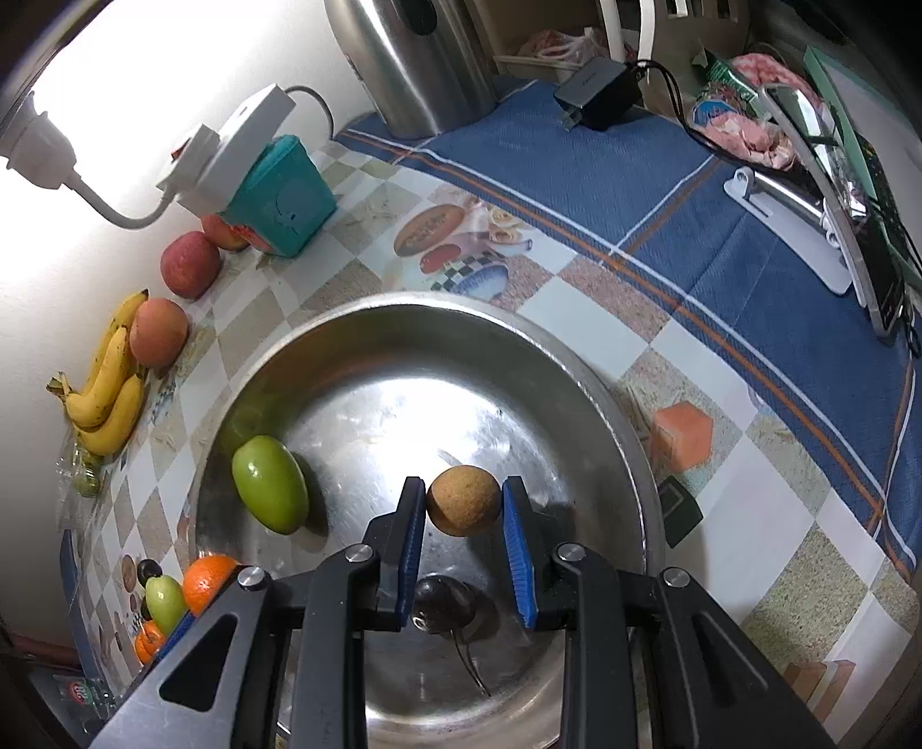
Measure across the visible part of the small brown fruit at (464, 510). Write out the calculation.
Physical size ~ 2.4 cm
Edges: (460, 465), (467, 535)
Size in the image = sqrt((467 - 460)**2 + (535 - 465)**2) = 70 px
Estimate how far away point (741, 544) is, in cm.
10.3
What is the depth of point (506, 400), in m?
0.154
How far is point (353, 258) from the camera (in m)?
0.226
